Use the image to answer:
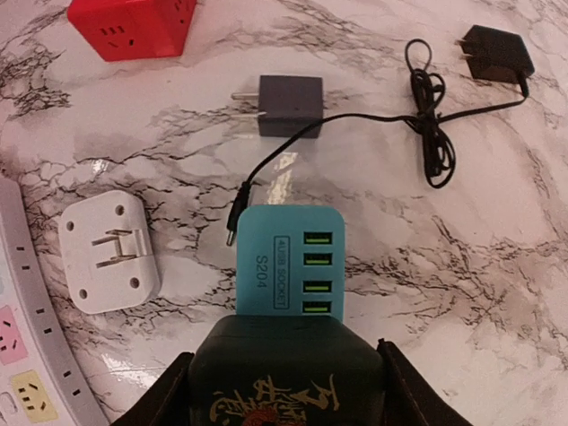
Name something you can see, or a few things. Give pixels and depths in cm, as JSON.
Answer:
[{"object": "teal four-USB socket block", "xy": [288, 257], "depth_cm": 13.8}, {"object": "white adapter", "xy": [109, 253], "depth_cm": 14.9}, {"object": "black charger", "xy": [292, 105], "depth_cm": 14.7}]

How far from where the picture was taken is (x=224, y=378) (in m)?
0.071

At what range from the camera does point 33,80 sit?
0.582 feet

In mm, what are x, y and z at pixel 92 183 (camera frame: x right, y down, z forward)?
(-120, -18, 169)

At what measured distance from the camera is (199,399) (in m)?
0.071

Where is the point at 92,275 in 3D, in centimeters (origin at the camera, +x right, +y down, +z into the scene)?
(-10.6, 3.5, 14.7)

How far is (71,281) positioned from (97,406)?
86 mm

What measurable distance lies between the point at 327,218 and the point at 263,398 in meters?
0.088

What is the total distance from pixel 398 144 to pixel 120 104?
0.587ft

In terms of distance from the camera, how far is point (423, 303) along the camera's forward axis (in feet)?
0.541

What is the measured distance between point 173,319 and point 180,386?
0.092 meters

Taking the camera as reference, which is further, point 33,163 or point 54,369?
point 33,163

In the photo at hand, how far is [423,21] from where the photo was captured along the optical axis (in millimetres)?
187

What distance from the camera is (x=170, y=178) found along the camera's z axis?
170 mm

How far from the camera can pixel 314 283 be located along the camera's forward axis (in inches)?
5.37

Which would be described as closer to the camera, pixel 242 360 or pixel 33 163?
pixel 242 360

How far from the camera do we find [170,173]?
0.171 m

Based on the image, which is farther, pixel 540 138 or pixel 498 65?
pixel 540 138
